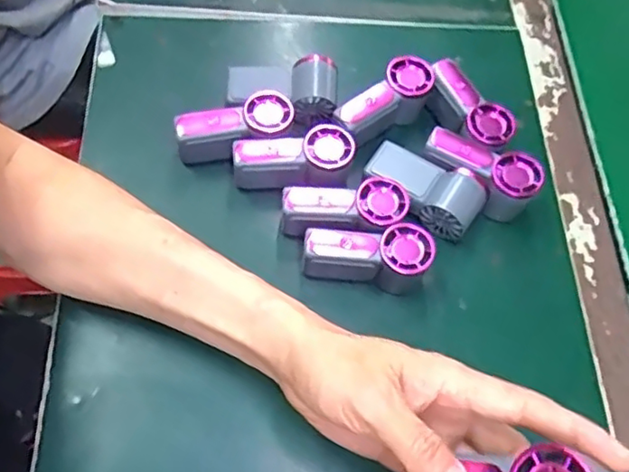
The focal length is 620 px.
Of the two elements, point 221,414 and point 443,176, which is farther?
point 443,176

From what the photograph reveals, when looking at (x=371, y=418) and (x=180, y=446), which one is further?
(x=180, y=446)

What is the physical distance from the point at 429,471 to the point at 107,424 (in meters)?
0.23

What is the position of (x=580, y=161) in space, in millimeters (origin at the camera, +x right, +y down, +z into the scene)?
(228, -64, 547)

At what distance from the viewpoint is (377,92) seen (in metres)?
0.51

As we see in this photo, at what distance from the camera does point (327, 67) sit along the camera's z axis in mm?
528

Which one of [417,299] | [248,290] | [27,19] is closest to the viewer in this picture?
[248,290]

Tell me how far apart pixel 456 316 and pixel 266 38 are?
0.30 m

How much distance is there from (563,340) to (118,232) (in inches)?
12.92

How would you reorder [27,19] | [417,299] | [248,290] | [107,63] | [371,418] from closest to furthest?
[371,418] < [248,290] < [417,299] < [107,63] < [27,19]

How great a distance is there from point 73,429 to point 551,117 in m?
0.48

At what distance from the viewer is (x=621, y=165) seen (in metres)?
0.71

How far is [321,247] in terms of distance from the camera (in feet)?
1.50

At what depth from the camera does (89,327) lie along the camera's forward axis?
44.4 centimetres

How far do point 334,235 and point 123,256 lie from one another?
0.15 meters

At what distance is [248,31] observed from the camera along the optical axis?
57.2cm

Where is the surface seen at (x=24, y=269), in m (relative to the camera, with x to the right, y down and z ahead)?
(-0.198, 0.023, 0.413)

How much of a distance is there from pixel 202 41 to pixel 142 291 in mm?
276

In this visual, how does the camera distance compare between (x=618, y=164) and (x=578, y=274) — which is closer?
(x=578, y=274)

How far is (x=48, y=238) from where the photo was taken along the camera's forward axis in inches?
15.69

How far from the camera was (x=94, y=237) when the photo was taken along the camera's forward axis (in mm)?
398

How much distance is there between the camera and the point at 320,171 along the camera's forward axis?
479mm

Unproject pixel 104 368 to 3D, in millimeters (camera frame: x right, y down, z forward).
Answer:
(-150, 94, 432)
